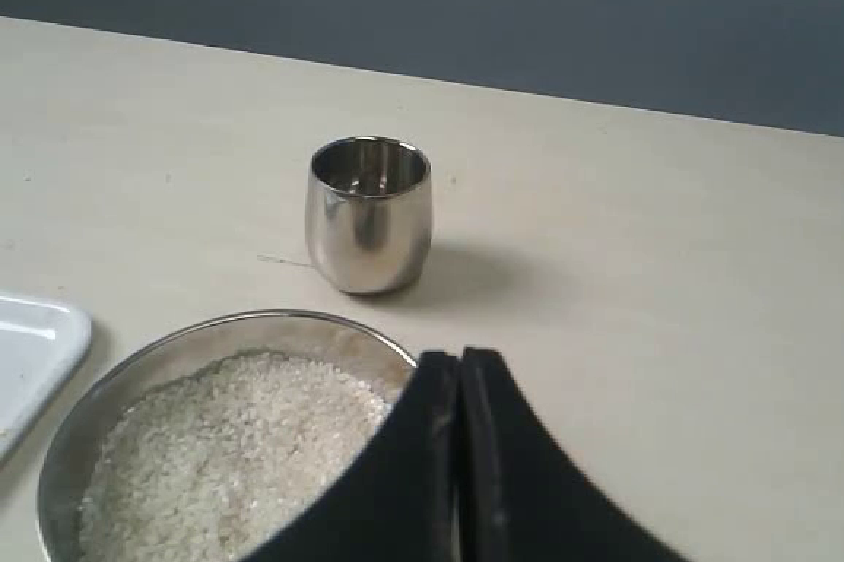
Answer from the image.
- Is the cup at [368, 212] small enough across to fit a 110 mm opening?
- yes
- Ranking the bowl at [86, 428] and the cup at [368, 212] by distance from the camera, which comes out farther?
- the cup
